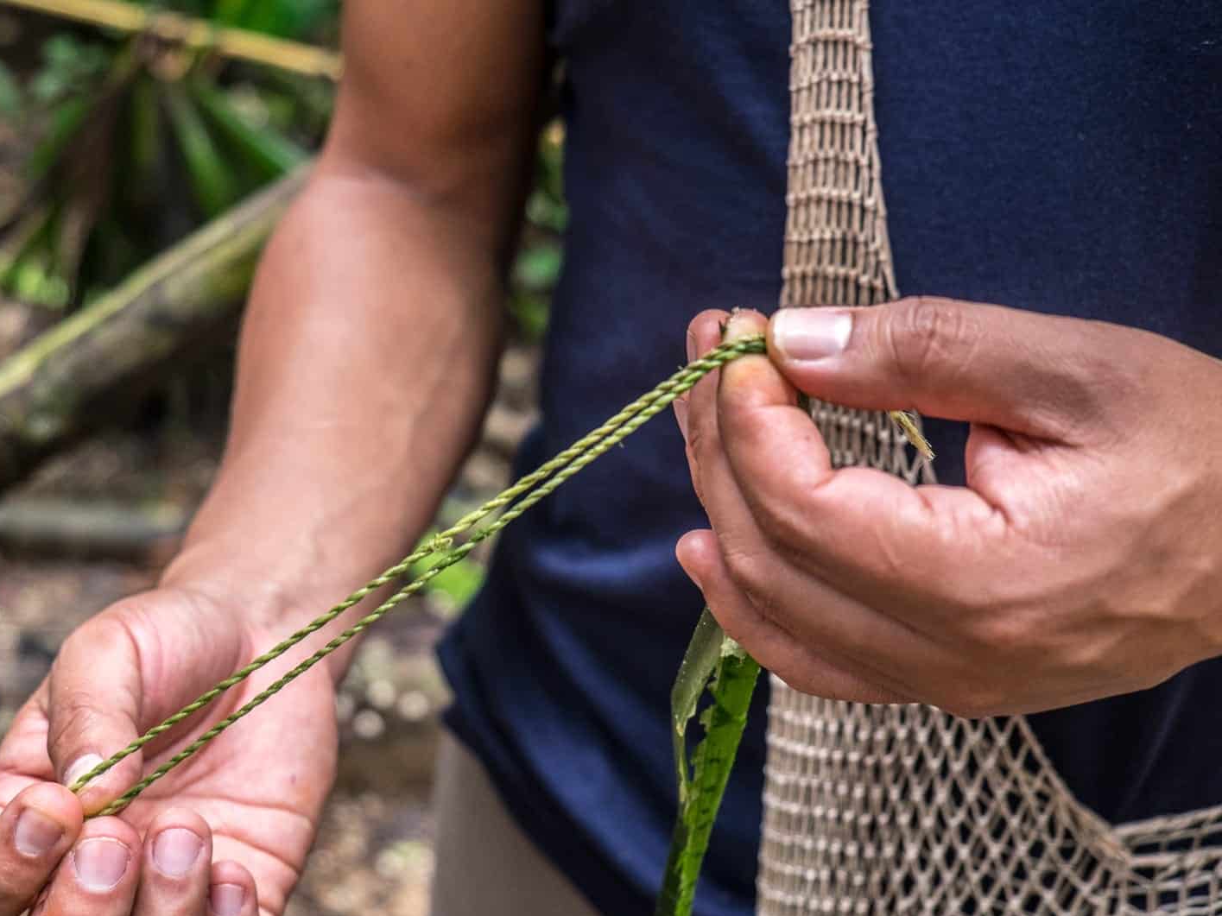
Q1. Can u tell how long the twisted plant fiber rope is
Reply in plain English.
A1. Probably 0.192 meters.

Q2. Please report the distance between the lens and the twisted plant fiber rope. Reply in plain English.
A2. 0.473 meters or so.

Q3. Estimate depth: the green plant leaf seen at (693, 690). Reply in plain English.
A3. 0.473 meters.

